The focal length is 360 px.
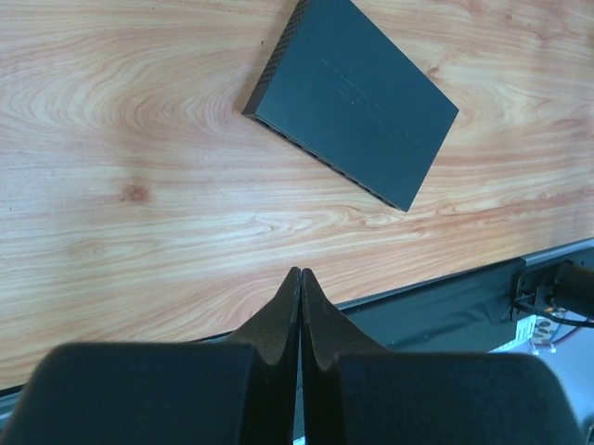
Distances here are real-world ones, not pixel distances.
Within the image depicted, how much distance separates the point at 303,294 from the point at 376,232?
23.3cm

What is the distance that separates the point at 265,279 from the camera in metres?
0.29

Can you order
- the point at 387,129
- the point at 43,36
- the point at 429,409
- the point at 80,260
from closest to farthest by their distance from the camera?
the point at 429,409 → the point at 43,36 → the point at 80,260 → the point at 387,129

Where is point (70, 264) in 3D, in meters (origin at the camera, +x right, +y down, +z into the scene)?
(-0.144, 0.024, 0.222)

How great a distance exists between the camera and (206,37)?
0.23 meters

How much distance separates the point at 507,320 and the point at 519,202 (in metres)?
0.16

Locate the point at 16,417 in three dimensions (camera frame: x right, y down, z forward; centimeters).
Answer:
(-2.3, 1.5, 2.9)

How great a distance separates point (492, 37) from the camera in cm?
33.9

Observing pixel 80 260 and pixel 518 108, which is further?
pixel 518 108

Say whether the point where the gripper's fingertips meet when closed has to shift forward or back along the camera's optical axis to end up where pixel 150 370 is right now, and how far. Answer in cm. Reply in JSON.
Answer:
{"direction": "back", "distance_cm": 11.8}

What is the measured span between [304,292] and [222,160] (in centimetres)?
16.3

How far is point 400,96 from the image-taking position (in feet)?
0.91

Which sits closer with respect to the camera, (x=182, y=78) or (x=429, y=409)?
(x=429, y=409)

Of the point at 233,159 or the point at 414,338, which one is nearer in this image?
the point at 233,159

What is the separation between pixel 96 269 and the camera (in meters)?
0.23

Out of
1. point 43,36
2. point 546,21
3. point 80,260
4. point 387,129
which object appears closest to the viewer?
point 43,36

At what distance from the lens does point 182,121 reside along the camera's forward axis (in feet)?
0.76

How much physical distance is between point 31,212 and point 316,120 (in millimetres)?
183

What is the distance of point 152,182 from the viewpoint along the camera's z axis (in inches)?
9.14

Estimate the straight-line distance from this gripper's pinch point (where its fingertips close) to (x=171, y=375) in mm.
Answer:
119

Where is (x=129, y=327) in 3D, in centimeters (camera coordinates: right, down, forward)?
(-12.0, 7.1, 24.9)

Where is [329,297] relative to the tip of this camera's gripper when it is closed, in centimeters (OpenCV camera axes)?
(2.4, 4.4, 17.7)

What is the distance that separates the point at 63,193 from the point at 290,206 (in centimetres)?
15.1

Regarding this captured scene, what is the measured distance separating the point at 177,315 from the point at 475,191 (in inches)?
12.53

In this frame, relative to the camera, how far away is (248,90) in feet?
0.81

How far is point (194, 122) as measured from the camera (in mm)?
235

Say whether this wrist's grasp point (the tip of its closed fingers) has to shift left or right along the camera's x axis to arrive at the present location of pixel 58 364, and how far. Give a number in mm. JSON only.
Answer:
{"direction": "left", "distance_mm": 20}
